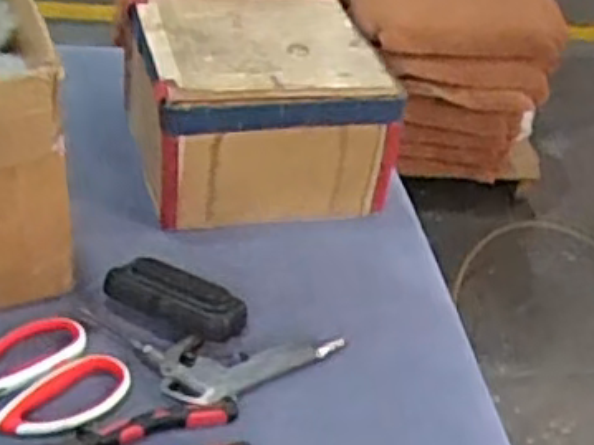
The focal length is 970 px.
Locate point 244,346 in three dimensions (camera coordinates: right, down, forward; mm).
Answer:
(-39, 92, 723)

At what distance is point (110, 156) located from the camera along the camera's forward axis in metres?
0.943

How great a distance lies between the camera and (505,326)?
1953 millimetres

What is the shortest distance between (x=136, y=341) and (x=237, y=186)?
185mm

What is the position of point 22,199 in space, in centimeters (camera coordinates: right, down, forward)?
(-19.3, -1.6, 68.9)

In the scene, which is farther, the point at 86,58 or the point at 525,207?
the point at 525,207

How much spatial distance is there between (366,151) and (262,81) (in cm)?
11.1

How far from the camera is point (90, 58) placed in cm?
113.8

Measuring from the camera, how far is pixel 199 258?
798 mm

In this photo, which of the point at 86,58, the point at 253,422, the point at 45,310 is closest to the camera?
the point at 253,422

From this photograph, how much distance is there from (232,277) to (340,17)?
307 mm

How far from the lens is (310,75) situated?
2.753ft

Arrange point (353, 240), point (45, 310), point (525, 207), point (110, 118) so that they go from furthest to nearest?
point (525, 207), point (110, 118), point (353, 240), point (45, 310)

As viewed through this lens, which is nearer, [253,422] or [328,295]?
[253,422]

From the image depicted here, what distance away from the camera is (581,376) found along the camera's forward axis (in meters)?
1.901

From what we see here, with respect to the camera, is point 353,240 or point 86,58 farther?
point 86,58

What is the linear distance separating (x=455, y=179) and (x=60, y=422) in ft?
5.634

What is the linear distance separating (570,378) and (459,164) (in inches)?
22.77

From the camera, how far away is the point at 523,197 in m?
2.381

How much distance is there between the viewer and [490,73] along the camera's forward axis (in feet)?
6.992

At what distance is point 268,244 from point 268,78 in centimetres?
14.1

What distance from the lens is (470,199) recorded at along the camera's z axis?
2313 mm

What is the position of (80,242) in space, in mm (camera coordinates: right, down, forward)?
(-177, 16, 800)
